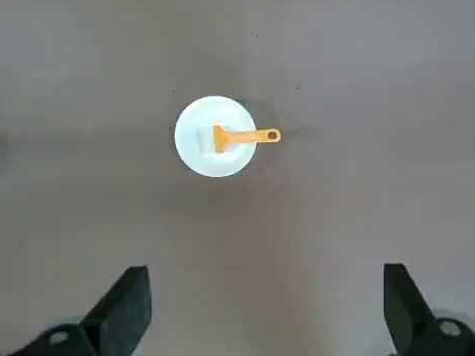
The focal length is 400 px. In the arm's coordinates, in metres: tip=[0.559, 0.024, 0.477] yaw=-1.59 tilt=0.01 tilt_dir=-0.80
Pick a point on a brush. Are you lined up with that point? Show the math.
Brush: at (245, 137)
Spot straight below the gripper: (286, 130)
Error right in the picture: about -0.060 m
Error up in the picture: about -0.006 m
Picture right, in the arm's axes = (cos(yaw), sin(yaw)) = (cos(-1.59), sin(-1.59)) = (-0.019, -1.000)
Picture up, in the arm's axes = (-sin(yaw), cos(yaw)) = (1.000, -0.019)
Move = error right * picture right + error up * picture up = -0.060 * (-0.019, -1.000) + (-0.006) * (1.000, -0.019) = (-0.005, 0.060) m
New position = tip + move = (0.559, 0.024) + (-0.005, 0.060) = (0.554, 0.084) m
Distance to move = sqrt((-0.005)^2 + 0.060^2) = 0.060 m
Lined up (within 0.02 m)? 0.060 >= 0.02, so no
